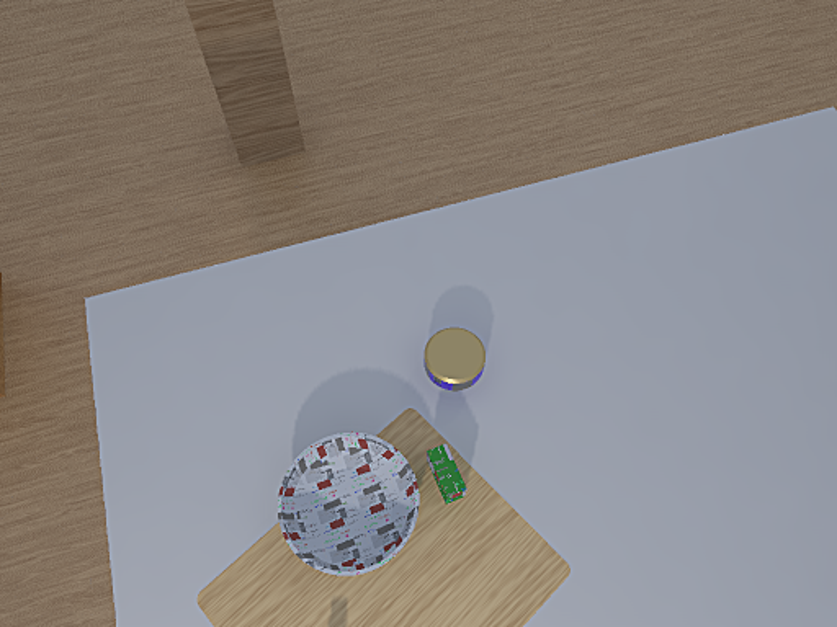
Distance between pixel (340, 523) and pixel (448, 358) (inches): 10 inches
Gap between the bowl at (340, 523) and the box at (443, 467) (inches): 1 inch
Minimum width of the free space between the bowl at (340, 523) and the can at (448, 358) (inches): 5 inches
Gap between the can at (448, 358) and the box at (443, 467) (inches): 3 inches
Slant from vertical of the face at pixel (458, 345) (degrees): 90 degrees
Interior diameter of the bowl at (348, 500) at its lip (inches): 6 inches
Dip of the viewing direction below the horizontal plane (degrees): 62 degrees
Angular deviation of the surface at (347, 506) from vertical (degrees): 90 degrees
